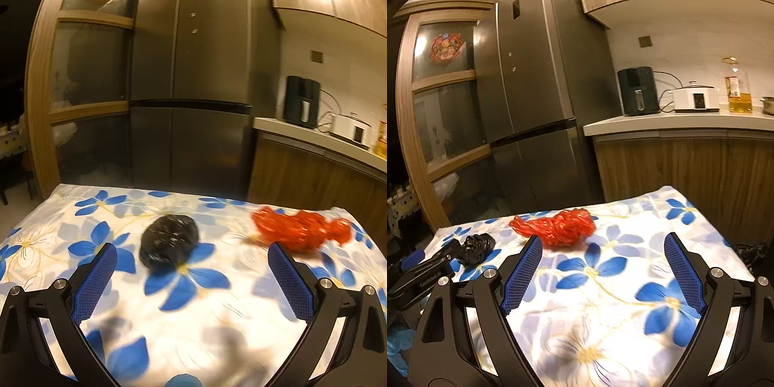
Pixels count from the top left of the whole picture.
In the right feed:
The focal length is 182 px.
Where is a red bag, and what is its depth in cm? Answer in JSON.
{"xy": [558, 228], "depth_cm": 26.5}
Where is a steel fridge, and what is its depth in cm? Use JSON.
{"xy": [534, 119], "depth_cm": 77.3}
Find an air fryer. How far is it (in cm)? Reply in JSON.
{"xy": [638, 90], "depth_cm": 89.9}
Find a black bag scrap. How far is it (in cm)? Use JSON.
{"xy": [752, 253], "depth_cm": 52.7}
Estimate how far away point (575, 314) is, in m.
0.172
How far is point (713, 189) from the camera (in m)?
0.699
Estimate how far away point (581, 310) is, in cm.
17.7
